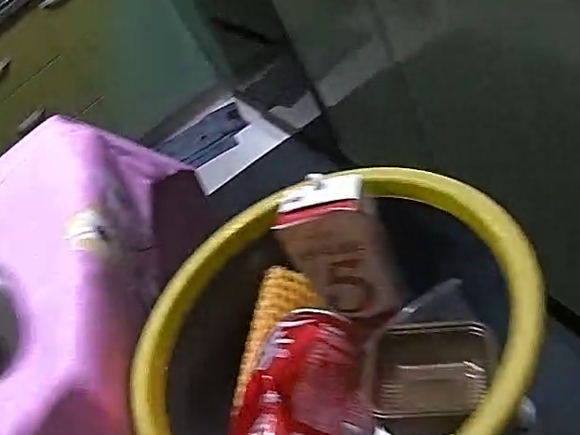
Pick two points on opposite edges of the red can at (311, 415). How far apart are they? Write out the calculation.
Actual size ≈ 7.2 cm
Endpoints: (243, 395), (367, 432)
Size in pixels = √((367 - 243)² + (432 - 395)²) = 129 px
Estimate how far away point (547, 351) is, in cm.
97.3
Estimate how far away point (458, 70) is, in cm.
68.9
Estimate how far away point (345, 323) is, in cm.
34.4
